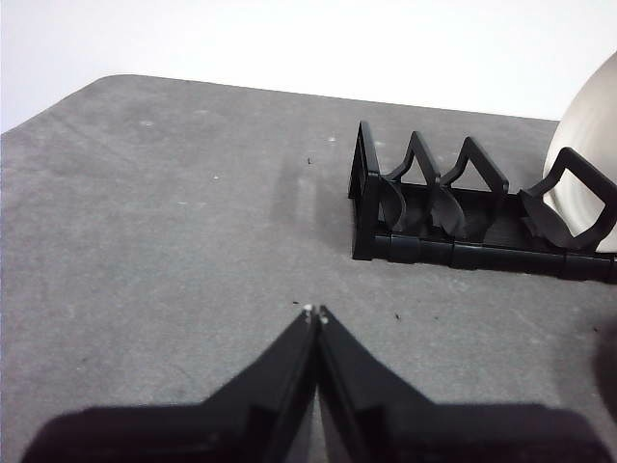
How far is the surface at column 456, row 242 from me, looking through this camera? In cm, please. 35.7 centimeters
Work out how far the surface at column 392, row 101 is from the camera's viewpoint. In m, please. 0.743 meters
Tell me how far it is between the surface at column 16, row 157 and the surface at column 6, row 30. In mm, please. 365 millimeters
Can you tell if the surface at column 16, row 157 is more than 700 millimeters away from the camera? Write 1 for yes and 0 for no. 0
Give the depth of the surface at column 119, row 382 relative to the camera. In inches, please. 9.4 inches
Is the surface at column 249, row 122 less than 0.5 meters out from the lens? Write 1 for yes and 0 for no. 0
